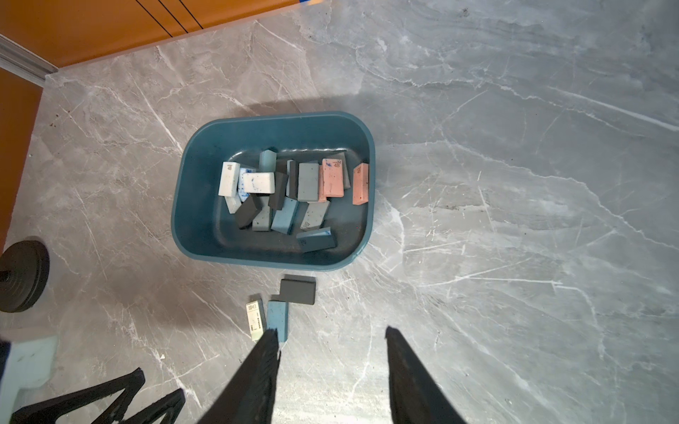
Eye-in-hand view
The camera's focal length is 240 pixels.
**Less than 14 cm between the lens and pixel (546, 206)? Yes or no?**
no

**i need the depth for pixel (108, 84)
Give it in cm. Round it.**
47 cm

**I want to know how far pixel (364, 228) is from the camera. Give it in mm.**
292 mm

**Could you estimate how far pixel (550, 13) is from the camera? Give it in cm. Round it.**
30 cm

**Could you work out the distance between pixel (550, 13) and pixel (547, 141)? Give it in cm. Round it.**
16 cm

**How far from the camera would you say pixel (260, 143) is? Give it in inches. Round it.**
13 in

